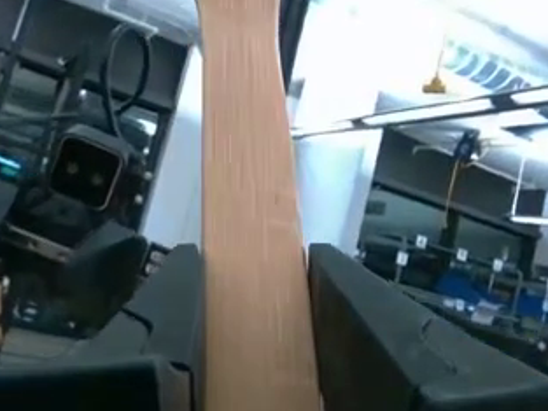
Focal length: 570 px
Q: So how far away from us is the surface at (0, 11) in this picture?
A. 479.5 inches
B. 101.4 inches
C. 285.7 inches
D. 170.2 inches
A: D
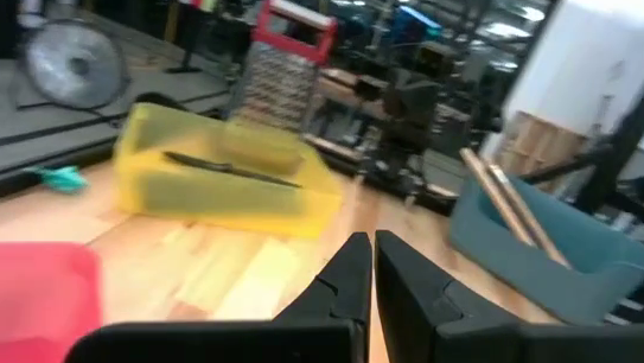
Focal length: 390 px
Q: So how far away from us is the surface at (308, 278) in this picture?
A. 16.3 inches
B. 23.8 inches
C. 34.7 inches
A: A
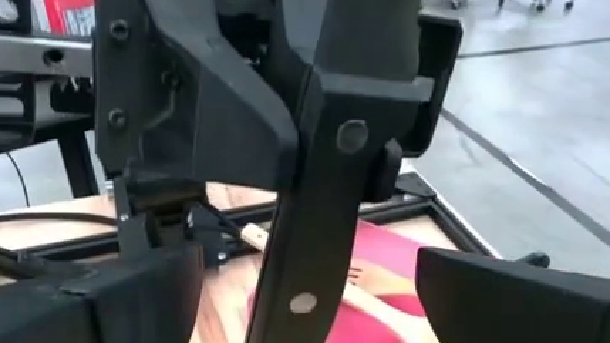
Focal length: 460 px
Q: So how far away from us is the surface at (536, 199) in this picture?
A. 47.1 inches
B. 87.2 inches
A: B
